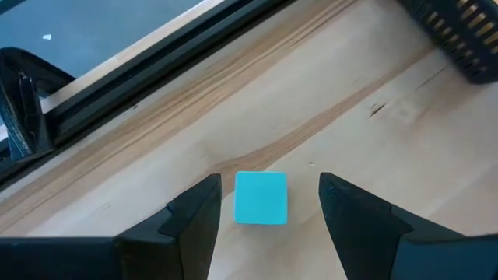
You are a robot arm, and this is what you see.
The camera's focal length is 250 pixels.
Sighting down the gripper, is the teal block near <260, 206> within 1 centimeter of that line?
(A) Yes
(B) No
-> (B)
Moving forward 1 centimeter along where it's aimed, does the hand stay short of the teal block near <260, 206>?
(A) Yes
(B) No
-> (A)
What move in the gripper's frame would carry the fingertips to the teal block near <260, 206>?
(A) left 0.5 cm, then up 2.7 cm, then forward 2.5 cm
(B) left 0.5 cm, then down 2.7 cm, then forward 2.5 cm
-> (B)
